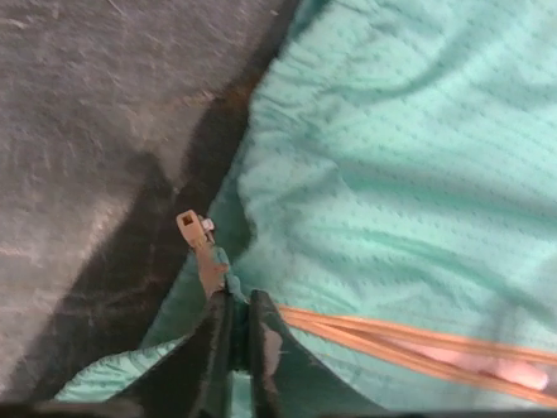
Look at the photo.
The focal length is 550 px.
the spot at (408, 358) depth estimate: 25.7 cm
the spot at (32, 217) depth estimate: 16.1 cm
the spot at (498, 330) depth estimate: 28.4 cm
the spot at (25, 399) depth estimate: 18.3 cm
